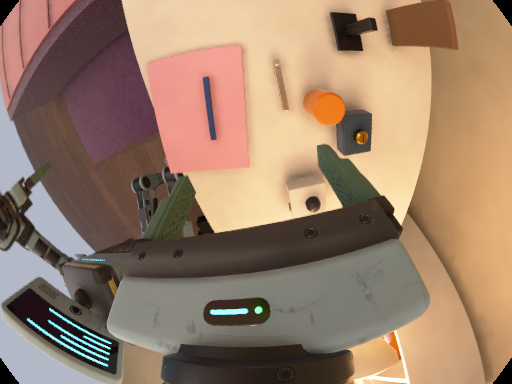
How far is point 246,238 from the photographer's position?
64 millimetres

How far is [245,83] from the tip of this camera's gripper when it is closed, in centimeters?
29.7

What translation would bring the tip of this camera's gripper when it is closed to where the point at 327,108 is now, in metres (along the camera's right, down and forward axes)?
(0.140, -0.141, 0.157)

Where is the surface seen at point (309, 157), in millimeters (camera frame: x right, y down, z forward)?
(141, -91, 465)

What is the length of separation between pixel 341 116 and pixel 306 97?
0.294 ft

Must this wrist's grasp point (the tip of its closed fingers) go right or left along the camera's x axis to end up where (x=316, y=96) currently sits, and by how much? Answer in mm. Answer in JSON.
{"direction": "right", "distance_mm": 120}

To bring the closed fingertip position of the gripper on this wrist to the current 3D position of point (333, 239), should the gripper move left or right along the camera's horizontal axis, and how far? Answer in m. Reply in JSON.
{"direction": "right", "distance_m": 0.028}

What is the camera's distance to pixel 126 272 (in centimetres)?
6.1

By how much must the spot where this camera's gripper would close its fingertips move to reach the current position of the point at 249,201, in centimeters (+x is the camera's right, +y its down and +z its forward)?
(-1.6, 4.7, 39.4)

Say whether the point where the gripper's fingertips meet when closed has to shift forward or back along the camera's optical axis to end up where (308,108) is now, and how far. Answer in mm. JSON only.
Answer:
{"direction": "forward", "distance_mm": 194}

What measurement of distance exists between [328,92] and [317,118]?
0.188ft

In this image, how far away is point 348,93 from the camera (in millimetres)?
361

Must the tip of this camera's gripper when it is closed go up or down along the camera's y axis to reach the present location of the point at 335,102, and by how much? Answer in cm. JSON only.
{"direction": "up", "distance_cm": 15.3}

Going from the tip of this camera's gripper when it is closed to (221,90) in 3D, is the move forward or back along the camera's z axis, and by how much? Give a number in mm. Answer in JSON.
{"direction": "forward", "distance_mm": 201}

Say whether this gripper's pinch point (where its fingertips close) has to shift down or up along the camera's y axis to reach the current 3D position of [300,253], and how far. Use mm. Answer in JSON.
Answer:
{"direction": "down", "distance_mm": 38}

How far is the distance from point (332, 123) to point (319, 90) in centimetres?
7.7

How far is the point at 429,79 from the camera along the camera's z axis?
0.298 meters

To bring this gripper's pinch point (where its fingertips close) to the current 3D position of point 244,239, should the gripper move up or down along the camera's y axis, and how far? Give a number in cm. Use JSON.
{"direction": "down", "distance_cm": 3.6}

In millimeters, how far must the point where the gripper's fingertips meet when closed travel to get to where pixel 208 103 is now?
289

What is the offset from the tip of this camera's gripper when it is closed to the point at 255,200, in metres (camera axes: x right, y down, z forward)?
(0.002, 0.044, 0.392)
